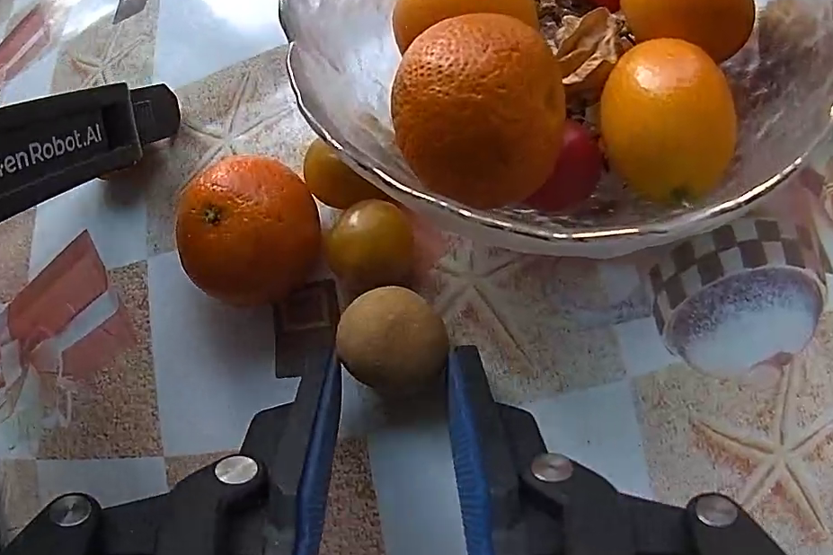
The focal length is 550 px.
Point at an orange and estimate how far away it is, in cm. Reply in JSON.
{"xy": [475, 101], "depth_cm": 8.8}
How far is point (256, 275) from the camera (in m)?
0.13
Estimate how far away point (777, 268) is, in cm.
11.3
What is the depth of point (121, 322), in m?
0.17
